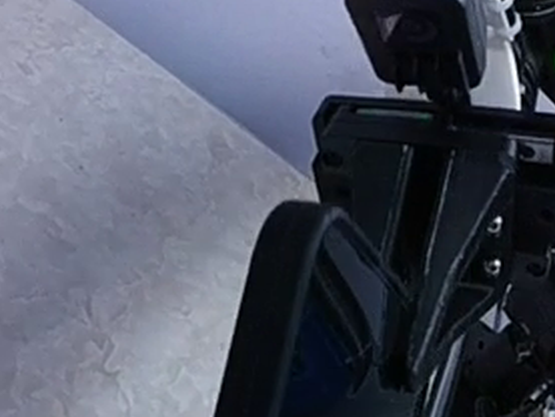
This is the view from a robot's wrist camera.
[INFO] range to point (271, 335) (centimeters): 12.5
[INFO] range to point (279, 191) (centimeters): 70.7
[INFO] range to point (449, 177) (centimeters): 22.9
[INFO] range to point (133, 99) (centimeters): 69.1
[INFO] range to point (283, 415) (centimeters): 12.5
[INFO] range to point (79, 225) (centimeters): 51.0
